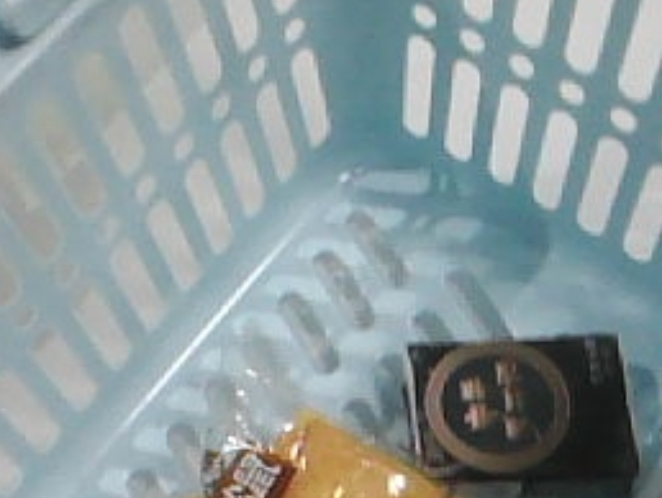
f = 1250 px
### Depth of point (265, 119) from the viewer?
17.5 inches

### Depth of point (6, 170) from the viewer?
13.5 inches

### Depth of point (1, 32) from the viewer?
12.8 inches

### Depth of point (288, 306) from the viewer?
18.6 inches

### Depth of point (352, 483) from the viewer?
15.4 inches

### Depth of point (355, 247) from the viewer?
19.0 inches

